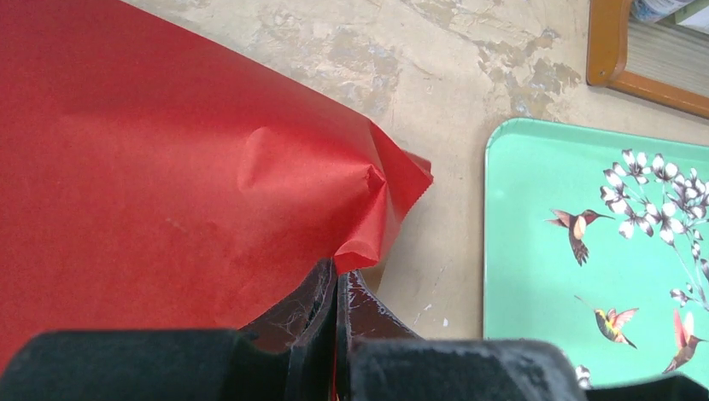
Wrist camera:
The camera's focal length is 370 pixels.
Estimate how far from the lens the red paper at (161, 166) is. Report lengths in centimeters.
24.3 centimeters
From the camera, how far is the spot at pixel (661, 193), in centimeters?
40.0 centimeters
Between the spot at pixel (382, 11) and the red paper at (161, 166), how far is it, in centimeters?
26.3 centimeters
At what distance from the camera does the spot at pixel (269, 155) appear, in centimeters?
22.0 centimeters
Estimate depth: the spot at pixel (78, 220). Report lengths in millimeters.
246 millimeters
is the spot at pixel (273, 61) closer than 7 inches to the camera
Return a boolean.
False
